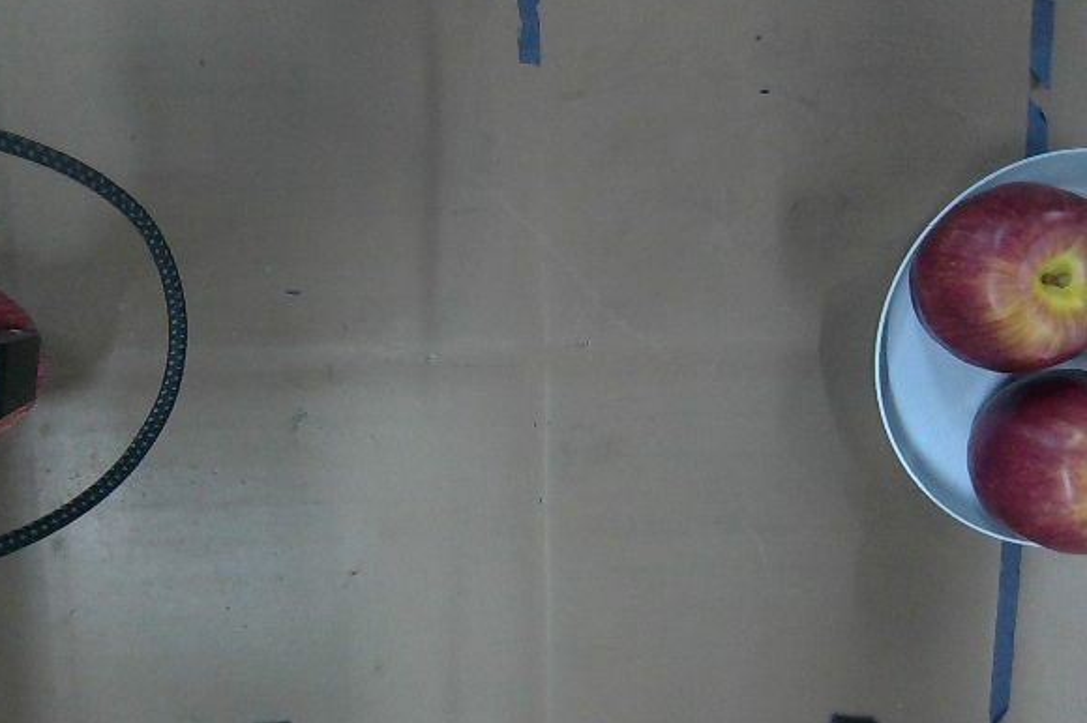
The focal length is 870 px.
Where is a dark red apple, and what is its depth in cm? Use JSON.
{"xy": [1001, 263], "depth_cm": 34.1}
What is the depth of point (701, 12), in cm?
39.2
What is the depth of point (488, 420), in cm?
42.3
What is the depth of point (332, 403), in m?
0.42
